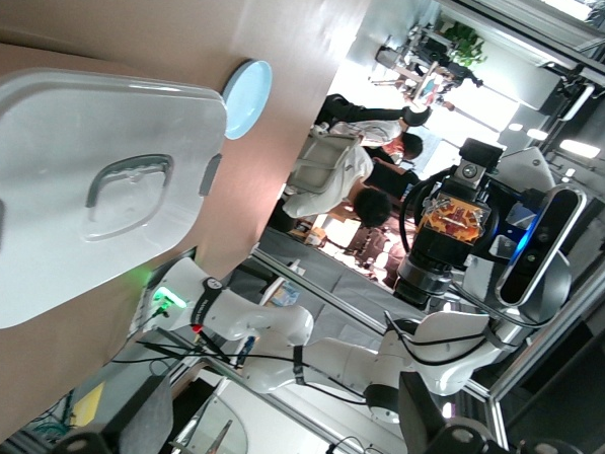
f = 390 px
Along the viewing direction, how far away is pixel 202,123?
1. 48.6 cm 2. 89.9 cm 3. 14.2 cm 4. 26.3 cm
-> 1. 48.6 cm
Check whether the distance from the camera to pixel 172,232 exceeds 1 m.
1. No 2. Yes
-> 1. No
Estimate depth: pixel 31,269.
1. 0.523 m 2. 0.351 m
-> 2. 0.351 m
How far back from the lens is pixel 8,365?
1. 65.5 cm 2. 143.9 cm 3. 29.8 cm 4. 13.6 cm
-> 1. 65.5 cm
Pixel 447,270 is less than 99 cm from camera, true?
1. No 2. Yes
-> 2. Yes
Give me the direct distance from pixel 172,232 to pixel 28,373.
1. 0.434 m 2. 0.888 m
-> 1. 0.434 m
